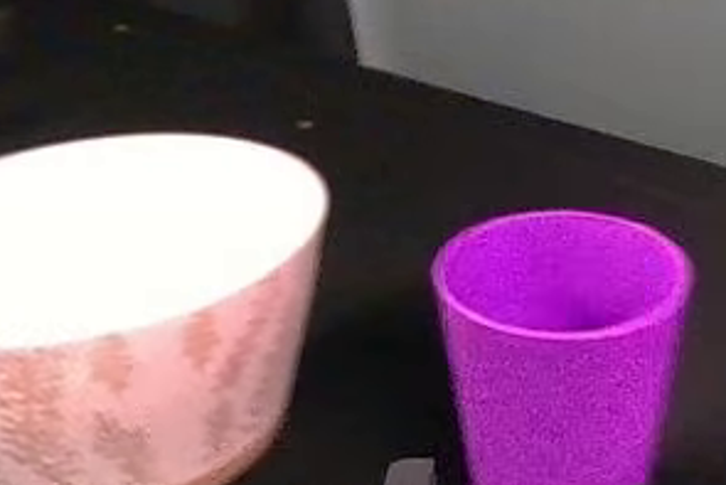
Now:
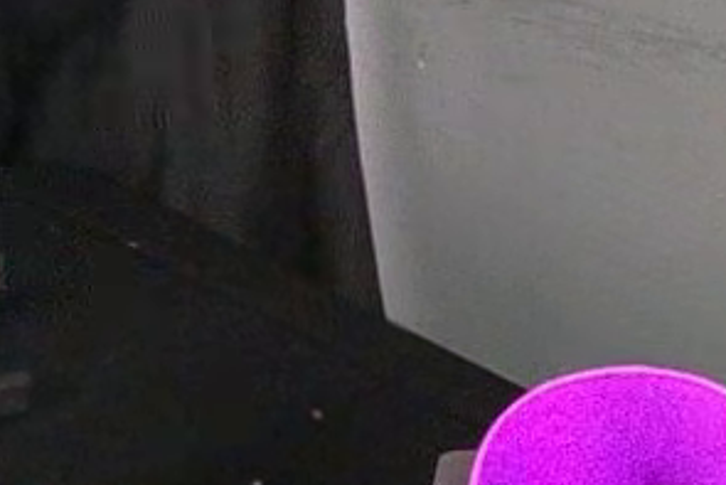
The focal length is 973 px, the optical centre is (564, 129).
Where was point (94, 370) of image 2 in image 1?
[81, 103]
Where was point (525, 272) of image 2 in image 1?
[514, 88]
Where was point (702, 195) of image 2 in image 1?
out of view
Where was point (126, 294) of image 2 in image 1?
[112, 56]
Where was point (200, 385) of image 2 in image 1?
[187, 109]
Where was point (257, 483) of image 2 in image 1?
hidden
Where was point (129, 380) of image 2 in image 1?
[115, 109]
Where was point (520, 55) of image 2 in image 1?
out of view
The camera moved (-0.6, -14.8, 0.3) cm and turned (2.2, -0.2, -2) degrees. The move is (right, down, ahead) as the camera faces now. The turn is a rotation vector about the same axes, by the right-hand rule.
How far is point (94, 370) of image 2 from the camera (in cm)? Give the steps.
Same point in image 1: (81, 103)
Lens distortion: small
With the camera's turn undone = (81, 103) rotated by (-2.2, 0.2, 2) degrees = (86, 124)
Parallax in y = 124 − 370 = -246 px
Pixels from centre = 124 − 129 = -5 px
Depth = (focal length × move down − pixels from centre × move ahead) ÷ parallax = (973 × (-14.8) − (-5) × 0.3) ÷ (-246) = (-14400.4 − (-1.5)) ÷ (-246) = -14398.9 ÷ (-246) = 58.5 cm
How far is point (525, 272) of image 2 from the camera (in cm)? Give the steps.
Same point in image 1: (514, 88)
Lens distortion: small
With the camera's turn undone = (514, 88) rotated by (-2.2, 0.2, 2) degrees = (518, 124)
Parallax in y = 124 − 272 = -148 px
Pixels from centre = 124 − 129 = -5 px
Depth = (focal length × move down − pixels from centre × move ahead) ÷ parallax = (973 × (-14.8) − (-5) × 0.3) ÷ (-148) = (-14400.4 − (-1.5)) ÷ (-148) = -14398.9 ÷ (-148) = 97.3 cm
